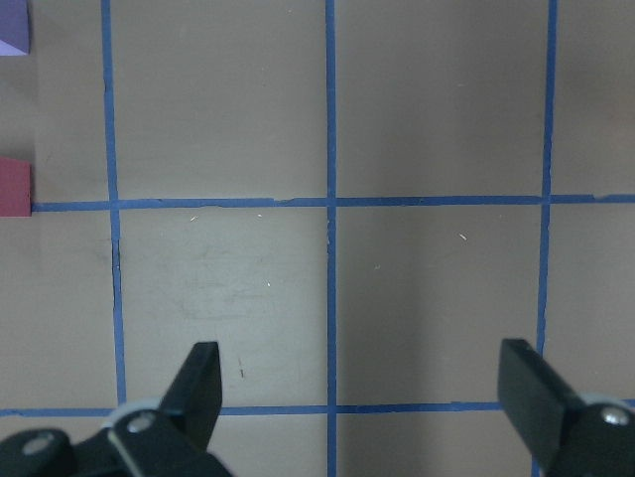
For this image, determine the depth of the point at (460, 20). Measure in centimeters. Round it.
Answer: 49
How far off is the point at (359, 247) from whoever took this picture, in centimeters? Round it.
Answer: 51
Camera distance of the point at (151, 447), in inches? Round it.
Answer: 4
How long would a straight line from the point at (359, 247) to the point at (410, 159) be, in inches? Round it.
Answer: 4
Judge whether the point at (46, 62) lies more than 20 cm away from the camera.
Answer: Yes.
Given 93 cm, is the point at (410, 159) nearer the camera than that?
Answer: Yes.
